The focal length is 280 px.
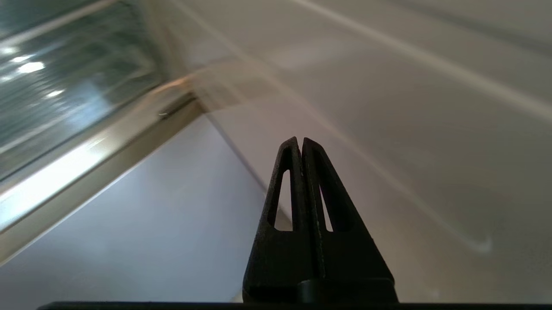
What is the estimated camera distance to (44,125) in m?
0.436

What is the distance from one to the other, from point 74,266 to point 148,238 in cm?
12.9

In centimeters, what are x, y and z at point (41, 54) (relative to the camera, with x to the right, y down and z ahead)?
(-35.0, -15.4, 40.7)

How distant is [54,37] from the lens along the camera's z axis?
1.336 feet

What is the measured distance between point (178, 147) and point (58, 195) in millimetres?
210

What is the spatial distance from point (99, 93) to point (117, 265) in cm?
33.4

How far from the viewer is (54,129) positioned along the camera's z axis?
1.459ft

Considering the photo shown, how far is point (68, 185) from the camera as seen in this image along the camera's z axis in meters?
0.472

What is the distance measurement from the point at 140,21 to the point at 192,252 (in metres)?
0.527

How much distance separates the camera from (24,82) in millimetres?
405

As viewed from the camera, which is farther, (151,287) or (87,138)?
(151,287)

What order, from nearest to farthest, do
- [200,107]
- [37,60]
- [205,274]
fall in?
[37,60] < [200,107] < [205,274]

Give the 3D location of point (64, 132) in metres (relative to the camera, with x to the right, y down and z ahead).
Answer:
(-0.349, -0.042, 0.452)

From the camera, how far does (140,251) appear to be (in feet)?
1.886

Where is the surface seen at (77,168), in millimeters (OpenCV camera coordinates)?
(-342, 20, 474)

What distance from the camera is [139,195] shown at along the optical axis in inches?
20.33

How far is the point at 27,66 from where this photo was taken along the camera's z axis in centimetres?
40.1

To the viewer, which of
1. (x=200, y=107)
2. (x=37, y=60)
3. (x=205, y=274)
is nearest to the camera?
(x=37, y=60)

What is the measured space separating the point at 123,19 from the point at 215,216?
466 millimetres

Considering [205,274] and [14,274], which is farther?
[205,274]

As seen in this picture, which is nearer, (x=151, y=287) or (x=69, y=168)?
(x=69, y=168)

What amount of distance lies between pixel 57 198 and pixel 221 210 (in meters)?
0.347

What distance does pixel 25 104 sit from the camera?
41.3 cm
